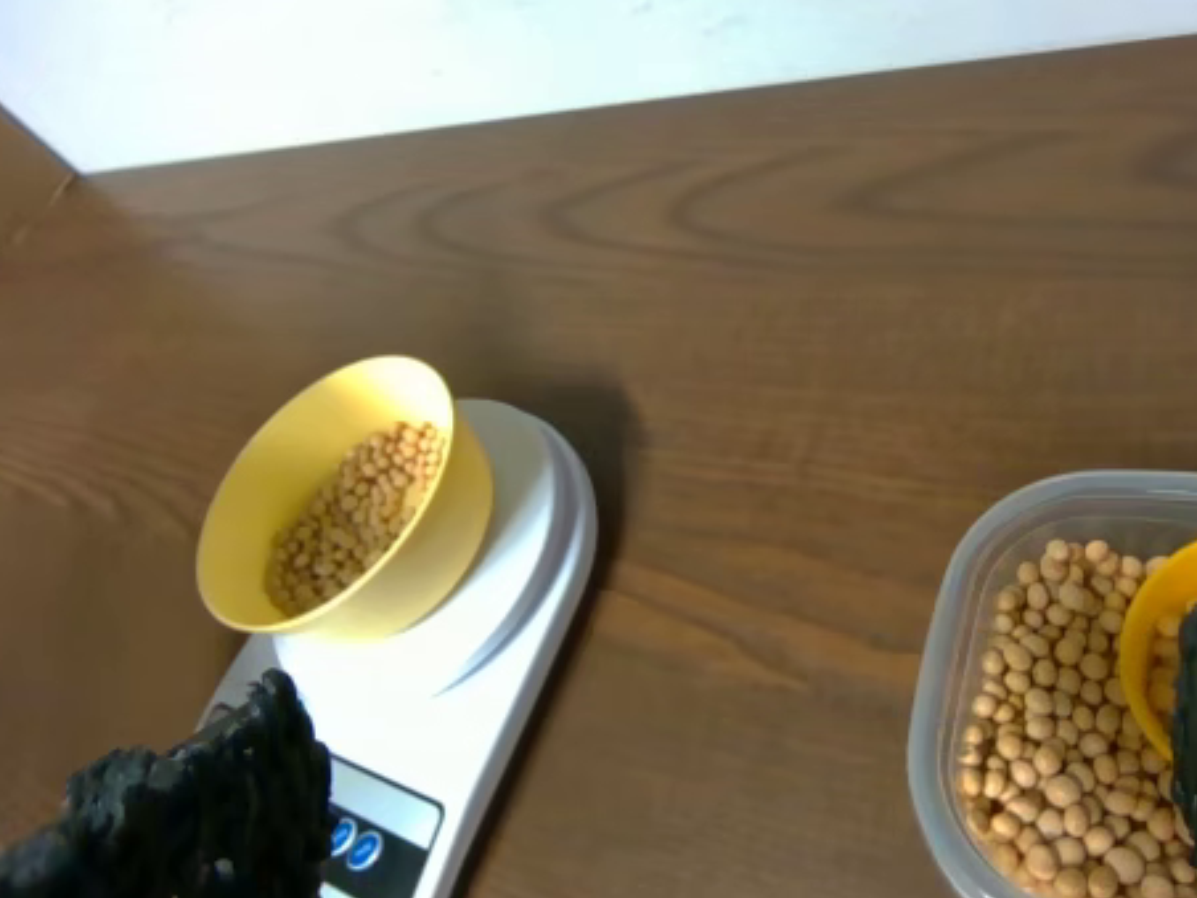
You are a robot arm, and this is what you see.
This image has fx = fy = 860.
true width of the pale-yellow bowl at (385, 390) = 11.5 centimetres
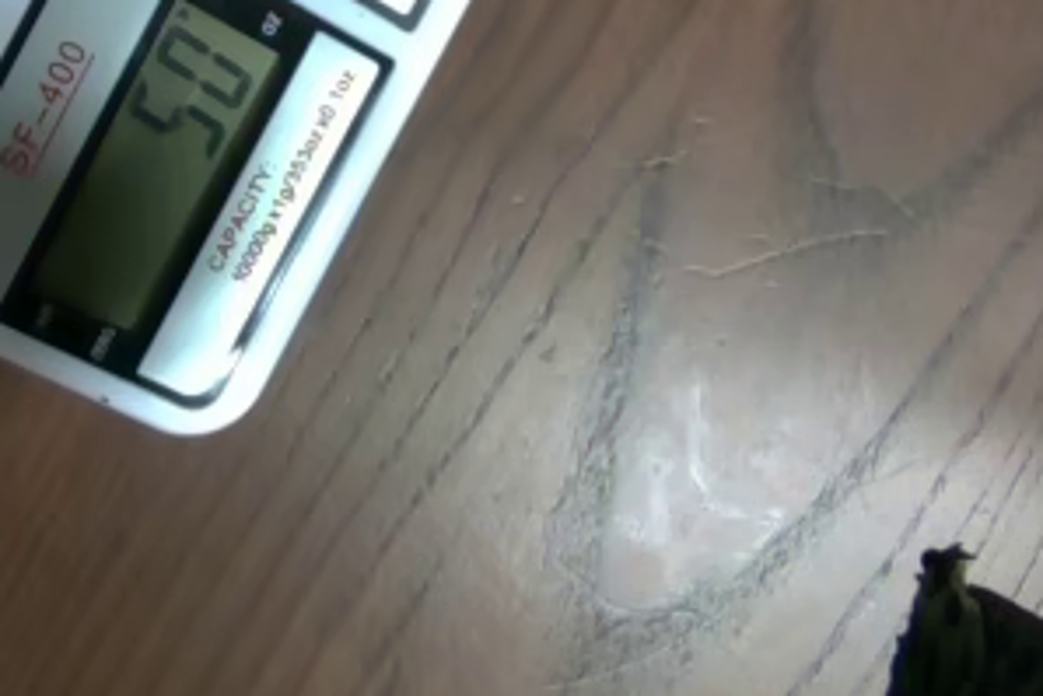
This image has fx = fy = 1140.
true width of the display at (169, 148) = 2.0 centimetres
